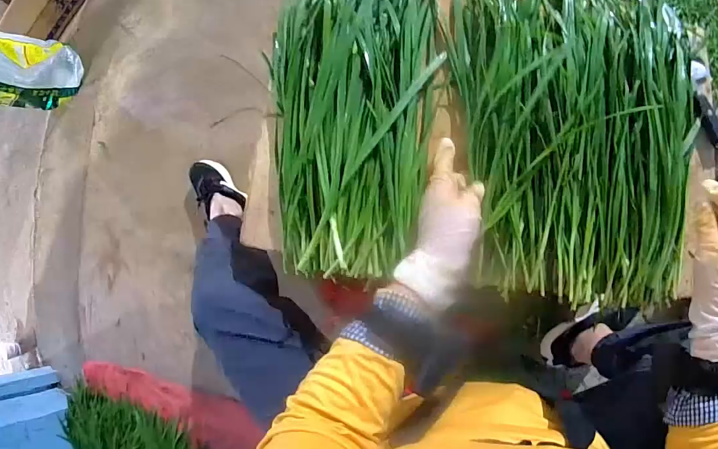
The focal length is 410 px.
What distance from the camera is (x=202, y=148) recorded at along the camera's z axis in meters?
0.972

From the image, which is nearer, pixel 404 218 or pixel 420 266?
pixel 420 266

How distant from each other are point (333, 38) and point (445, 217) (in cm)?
27.5

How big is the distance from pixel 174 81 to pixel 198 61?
3.61 inches

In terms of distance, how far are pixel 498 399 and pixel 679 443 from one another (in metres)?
0.195

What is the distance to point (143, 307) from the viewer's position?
987 millimetres

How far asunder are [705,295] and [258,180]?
0.530m

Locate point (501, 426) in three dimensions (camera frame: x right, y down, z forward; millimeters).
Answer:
(114, 183, 313)

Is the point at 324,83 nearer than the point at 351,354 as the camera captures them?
No

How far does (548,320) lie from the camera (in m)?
0.744

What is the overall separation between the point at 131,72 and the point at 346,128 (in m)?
1.038

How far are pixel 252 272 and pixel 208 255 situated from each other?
0.269ft

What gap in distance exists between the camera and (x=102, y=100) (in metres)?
1.103

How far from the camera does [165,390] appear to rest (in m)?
0.952

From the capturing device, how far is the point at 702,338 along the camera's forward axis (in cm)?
26.2

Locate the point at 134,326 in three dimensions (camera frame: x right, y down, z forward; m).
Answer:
(-0.640, 0.291, 0.982)

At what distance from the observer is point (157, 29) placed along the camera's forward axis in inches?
42.63

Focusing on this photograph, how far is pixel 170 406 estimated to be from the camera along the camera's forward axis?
93.8 cm

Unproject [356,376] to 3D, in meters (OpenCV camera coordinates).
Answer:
(-0.007, 0.128, 0.328)

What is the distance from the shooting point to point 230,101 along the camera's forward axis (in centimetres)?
98.3

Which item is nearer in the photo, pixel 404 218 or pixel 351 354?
pixel 351 354
